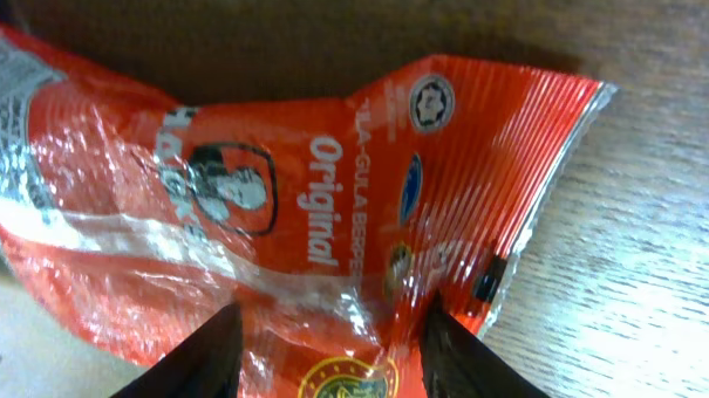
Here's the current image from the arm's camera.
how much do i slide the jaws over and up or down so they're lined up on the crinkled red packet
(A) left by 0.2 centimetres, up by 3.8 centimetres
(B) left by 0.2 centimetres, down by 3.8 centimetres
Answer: (A) left by 0.2 centimetres, up by 3.8 centimetres
